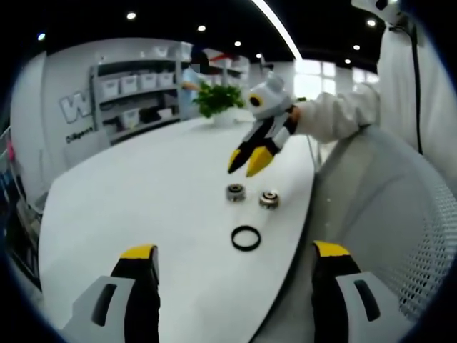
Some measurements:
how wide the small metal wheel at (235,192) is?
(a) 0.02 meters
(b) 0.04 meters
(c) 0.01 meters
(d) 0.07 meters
b
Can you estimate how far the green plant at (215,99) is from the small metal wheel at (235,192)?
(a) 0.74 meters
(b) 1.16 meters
a
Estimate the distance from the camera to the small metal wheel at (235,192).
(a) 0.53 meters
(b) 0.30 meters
b
